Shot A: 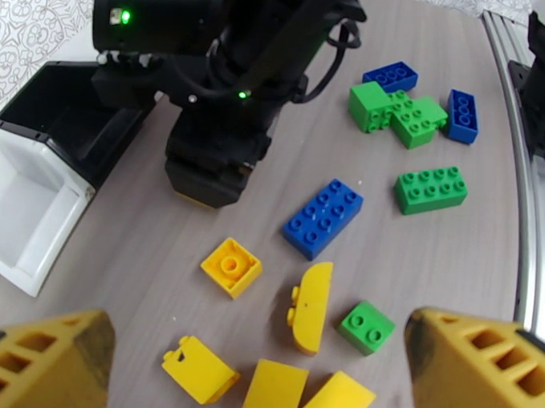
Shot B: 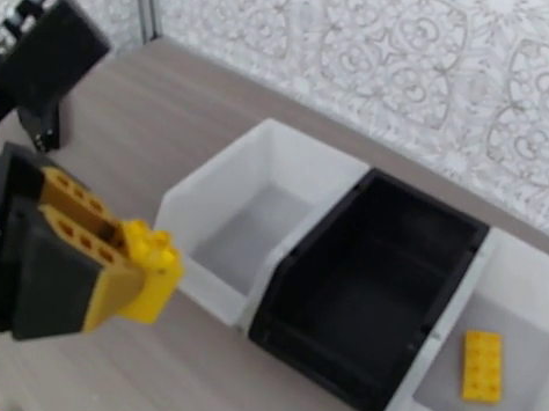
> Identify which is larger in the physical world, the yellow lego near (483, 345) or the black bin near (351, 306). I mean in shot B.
black bin
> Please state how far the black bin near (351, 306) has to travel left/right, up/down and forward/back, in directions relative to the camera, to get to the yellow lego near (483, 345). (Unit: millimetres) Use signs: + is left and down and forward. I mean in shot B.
-112, 31, -36
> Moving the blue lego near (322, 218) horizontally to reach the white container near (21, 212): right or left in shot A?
left
